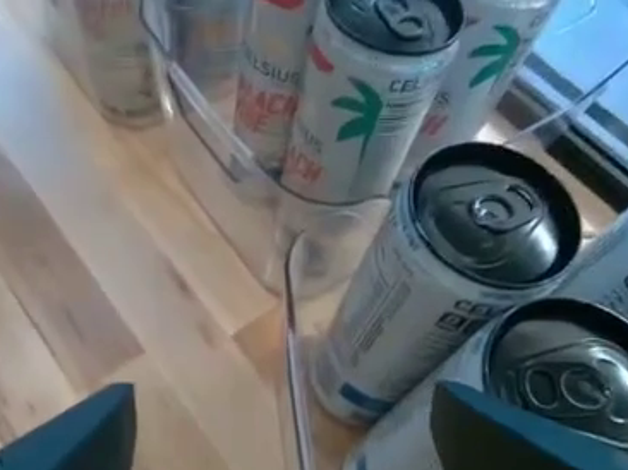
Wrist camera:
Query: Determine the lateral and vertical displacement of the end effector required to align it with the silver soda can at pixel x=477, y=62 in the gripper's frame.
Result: The alignment correction needed for the silver soda can at pixel x=477, y=62 in the gripper frame is 89 millimetres right and 71 millimetres up.
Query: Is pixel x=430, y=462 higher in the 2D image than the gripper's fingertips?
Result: No.
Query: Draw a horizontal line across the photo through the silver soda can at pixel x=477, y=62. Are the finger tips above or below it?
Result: The finger tips appear below the silver soda can at pixel x=477, y=62 in the photo.
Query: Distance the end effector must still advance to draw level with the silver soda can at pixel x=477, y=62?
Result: In the pointing direction, the distance still to close between the jaws and the silver soda can at pixel x=477, y=62 is 156 millimetres.
